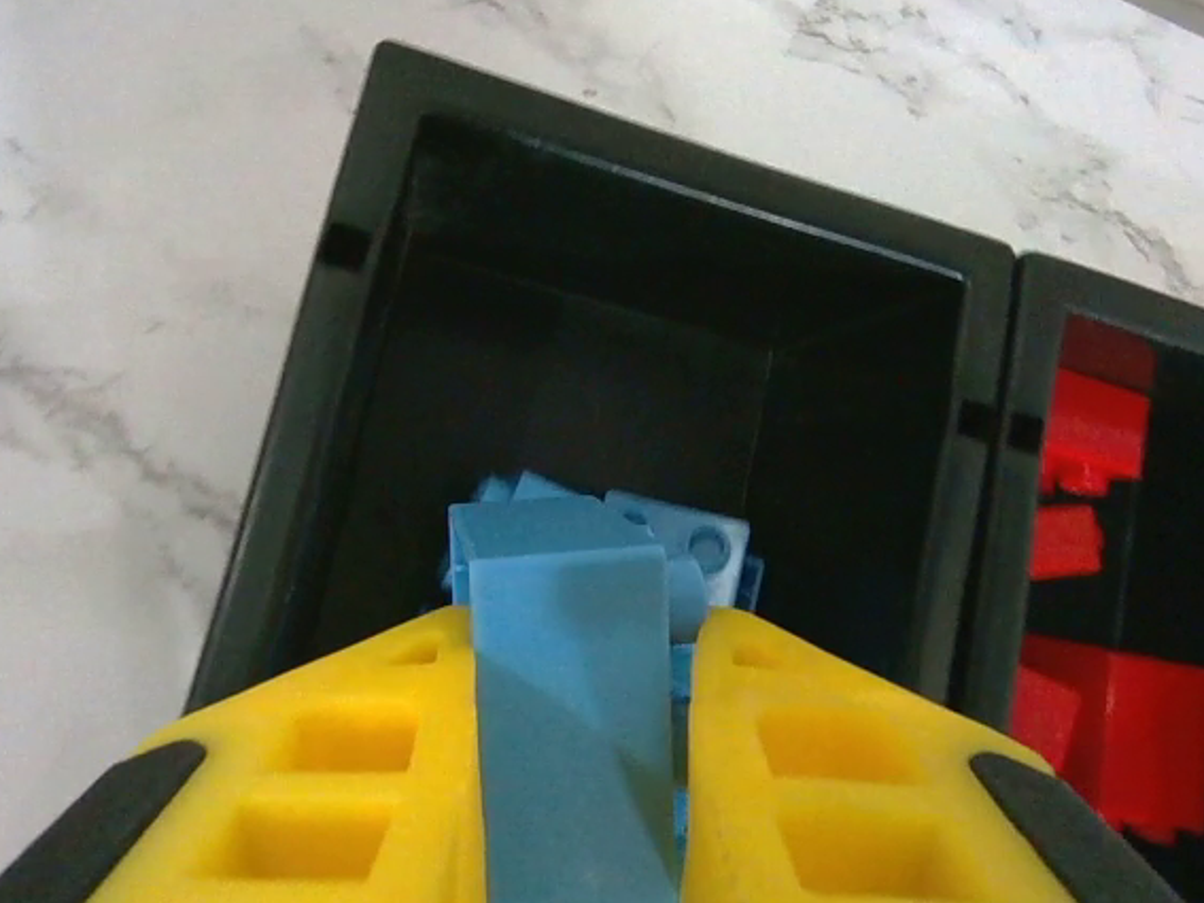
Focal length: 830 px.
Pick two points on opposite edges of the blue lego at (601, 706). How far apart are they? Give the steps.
Physical size ≈ 1.6 cm
Edge pixels: (479, 716), (670, 701)
Size in the image = √((670 - 479)² + (716 - 701)²) = 192 px
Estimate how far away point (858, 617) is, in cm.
15.6
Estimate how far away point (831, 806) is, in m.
0.058
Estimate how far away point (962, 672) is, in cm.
14.1
